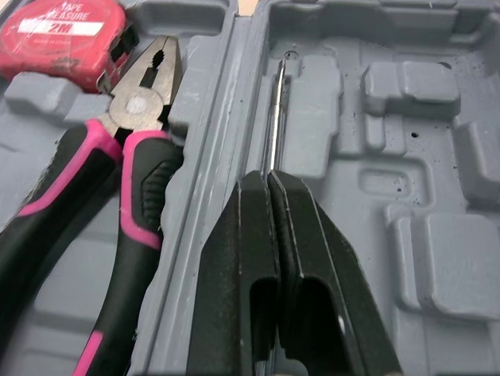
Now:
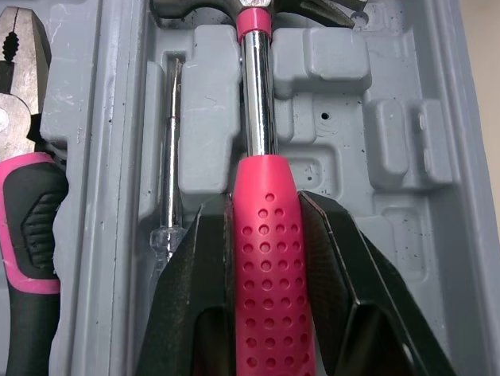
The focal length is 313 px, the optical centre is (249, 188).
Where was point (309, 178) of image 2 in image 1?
[399, 190]
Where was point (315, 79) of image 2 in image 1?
[408, 99]
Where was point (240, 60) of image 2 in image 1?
[341, 80]
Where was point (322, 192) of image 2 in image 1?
[414, 199]
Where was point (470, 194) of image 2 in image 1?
out of view
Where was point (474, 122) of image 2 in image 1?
out of view
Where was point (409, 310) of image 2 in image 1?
on the gripper
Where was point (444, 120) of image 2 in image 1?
out of view
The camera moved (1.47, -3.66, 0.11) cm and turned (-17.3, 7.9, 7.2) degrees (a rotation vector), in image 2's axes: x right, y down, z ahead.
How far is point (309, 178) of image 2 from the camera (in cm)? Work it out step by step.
Same point in image 1: (399, 190)
Lens distortion: small
Without the rotation = (399, 190) rotated by (17.3, -7.9, -7.2) degrees = (348, 79)
Disparity in y = 79 − 178 = -99 px
Pixels from centre = 79 − 188 = -109 px
Depth = (focal length × move down − pixels from centre × move ahead) / disparity = (313 × (-3.66) − (-109) × 0.11) / (-99) = (-1145.58 − (-11.99)) / (-99) = -1133.59 / (-99) = 11.5 cm
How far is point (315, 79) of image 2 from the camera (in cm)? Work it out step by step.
Same point in image 1: (408, 99)
Lens distortion: small
Without the rotation = (408, 99) rotated by (17.3, -7.9, -7.2) degrees = (357, -27)
Disparity in y = -27 − 79 = -106 px
Pixels from centre = -27 − 188 = -215 px
Depth = (focal length × move down − pixels from centre × move ahead) / disparity = (313 × (-3.66) − (-215) × 0.11) / (-106) = (-1145.58 − (-23.65)) / (-106) = -1121.93 / (-106) = 10.6 cm
